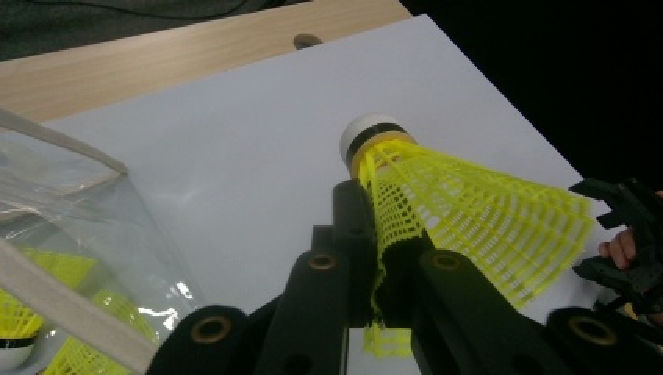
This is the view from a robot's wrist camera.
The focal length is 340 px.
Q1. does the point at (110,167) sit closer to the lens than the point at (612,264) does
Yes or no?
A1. yes

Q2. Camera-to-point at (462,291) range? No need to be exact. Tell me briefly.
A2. About 6 cm.

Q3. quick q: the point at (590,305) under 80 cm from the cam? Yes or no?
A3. yes

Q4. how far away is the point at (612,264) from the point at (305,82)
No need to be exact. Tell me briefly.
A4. Estimated: 42 cm.

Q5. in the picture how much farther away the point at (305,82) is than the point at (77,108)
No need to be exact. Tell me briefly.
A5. The gap is 9 cm.

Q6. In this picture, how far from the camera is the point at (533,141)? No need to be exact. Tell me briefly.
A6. Approximately 54 cm.

